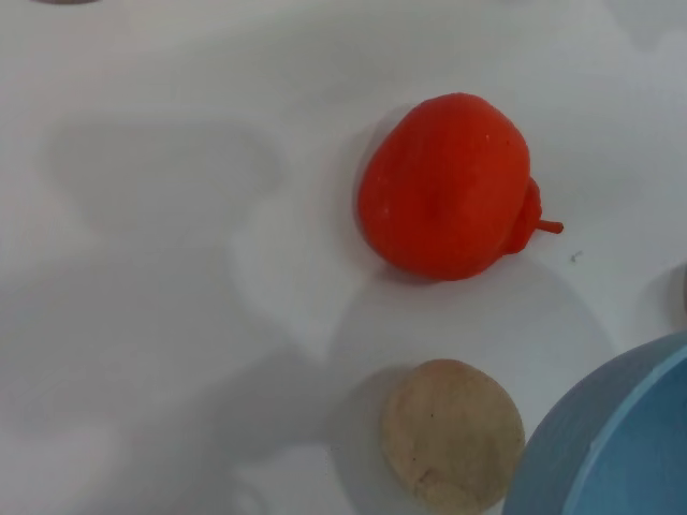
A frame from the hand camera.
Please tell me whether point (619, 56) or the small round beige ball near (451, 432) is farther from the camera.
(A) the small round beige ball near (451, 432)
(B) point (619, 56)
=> (B) point (619, 56)
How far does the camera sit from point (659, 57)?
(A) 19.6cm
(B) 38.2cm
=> (B) 38.2cm
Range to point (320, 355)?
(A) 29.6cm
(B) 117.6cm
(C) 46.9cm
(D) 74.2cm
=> (A) 29.6cm
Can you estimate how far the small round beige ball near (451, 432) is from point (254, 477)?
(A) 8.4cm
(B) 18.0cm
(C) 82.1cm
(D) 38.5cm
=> (A) 8.4cm
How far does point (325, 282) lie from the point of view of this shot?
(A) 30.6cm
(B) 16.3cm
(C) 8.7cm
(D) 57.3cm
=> (A) 30.6cm
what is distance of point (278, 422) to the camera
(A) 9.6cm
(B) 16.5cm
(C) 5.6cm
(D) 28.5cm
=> (D) 28.5cm
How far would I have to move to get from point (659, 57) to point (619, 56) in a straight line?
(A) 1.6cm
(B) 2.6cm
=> (B) 2.6cm
